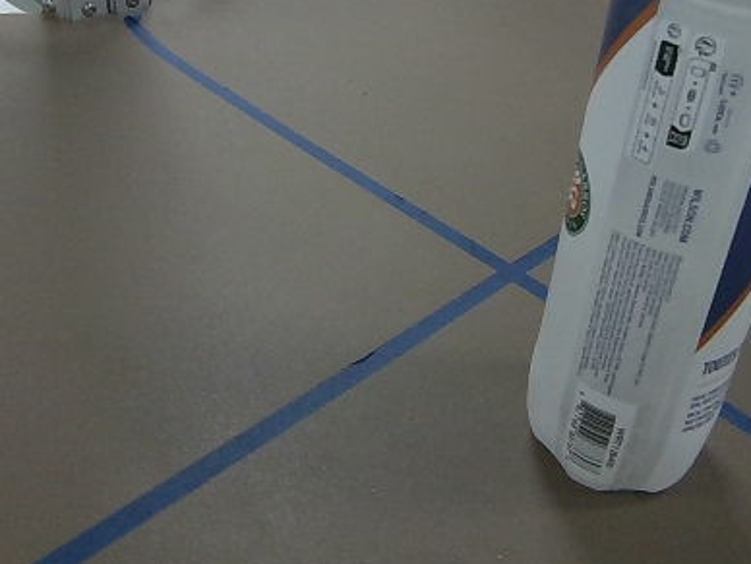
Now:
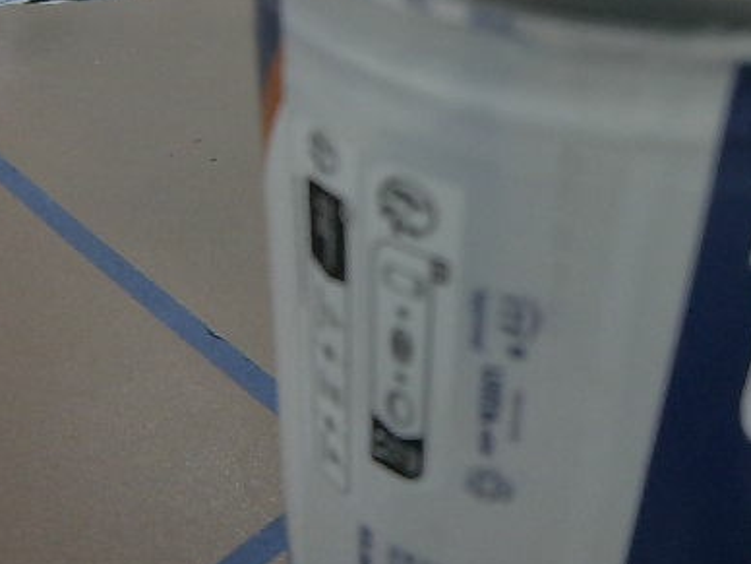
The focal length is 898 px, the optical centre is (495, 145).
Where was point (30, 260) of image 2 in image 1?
[261, 146]
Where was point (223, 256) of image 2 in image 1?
[390, 152]
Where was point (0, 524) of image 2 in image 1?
[300, 283]
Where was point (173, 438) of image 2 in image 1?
[389, 249]
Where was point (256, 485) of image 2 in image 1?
[446, 275]
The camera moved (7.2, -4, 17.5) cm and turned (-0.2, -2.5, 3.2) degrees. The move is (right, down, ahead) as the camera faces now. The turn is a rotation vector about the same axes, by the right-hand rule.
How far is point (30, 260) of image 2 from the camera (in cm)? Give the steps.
Same point in image 1: (261, 146)
Lens distortion: small
Without the rotation = (261, 146) rotated by (0.2, 2.5, -3.2) degrees = (303, 155)
Parallax in x = 303 − 30 = 273 px
Pixels from centre = 303 − 495 = -192 px
Depth = (focal length × move right − pixels from centre × move ahead) ÷ parallax = (898 × 7.2 − (-192) × 17.5) ÷ 273 = (6465.6 − (-3360)) ÷ 273 = 9825.6 ÷ 273 = 36.0 cm
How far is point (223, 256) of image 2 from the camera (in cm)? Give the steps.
Same point in image 1: (390, 152)
Lens distortion: small
Without the rotation = (390, 152) rotated by (0.2, 2.5, -3.2) degrees = (430, 154)
Parallax in x = 430 − 223 = 207 px
Pixels from centre = 430 − 495 = -65 px
Depth = (focal length × move right − pixels from centre × move ahead) ÷ parallax = (898 × 7.2 − (-65) × 17.5) ÷ 207 = (6465.6 − (-1137.5)) ÷ 207 = 7603.1 ÷ 207 = 36.7 cm
